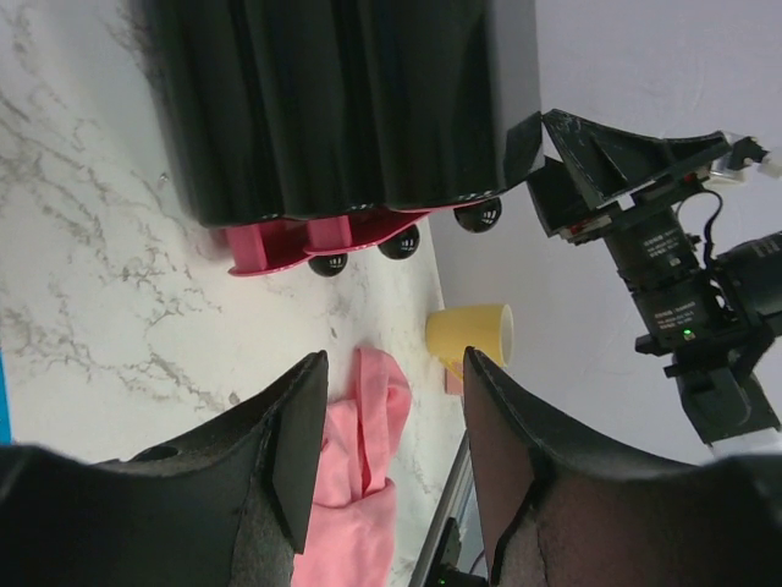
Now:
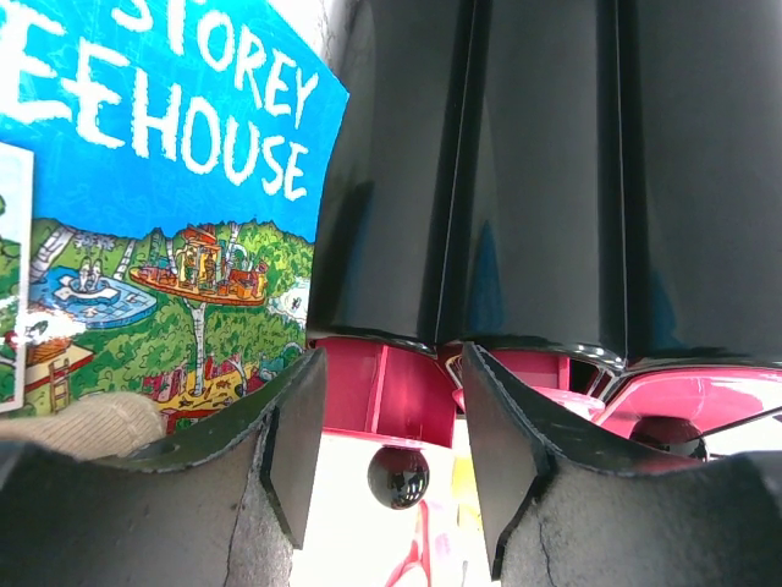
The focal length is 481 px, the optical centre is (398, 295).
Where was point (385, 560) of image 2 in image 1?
hidden
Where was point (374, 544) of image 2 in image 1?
[250, 374]
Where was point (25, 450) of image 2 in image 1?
on the gripper
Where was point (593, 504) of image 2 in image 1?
on the gripper
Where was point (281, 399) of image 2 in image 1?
on the gripper
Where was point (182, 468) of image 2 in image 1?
on the gripper
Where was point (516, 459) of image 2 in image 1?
on the gripper
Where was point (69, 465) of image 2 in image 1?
on the gripper
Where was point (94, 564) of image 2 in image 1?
on the gripper
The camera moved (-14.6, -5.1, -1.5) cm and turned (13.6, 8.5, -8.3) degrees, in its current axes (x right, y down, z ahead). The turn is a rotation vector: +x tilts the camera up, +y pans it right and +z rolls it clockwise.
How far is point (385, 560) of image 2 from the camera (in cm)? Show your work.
In image 1: hidden, so can't triangulate
Estimated depth ≈ 33.3 cm
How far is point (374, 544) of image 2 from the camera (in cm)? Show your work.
In image 1: (250, 374)
Lens distortion: small
Without the rotation = (250, 374) rotated by (-13.6, -8.5, 8.3) degrees = (134, 476)
Shift in x = 134 - 374 = -240 px
Pixels from centre = 134 - 398 = -264 px
Depth = (focal length * move right - pixels from centre * move ahead) / shift = (481 * (-14.6) - (-264) * (-1.5)) / (-240) = (-7022.6 - 396) / (-240) = -7418.6 / (-240) = 30.9 cm
